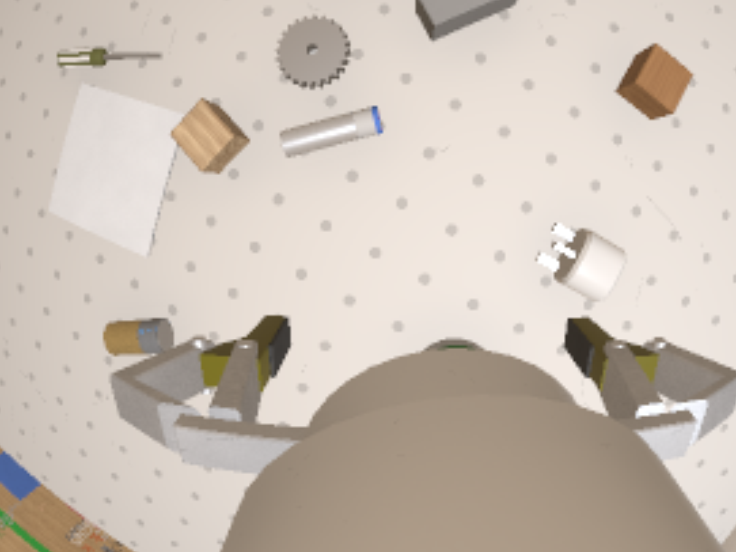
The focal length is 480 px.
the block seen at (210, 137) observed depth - 11.0 in.
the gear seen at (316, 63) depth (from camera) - 11.3 in.
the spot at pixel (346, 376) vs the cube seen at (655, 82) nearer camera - The cube seen at (655, 82).
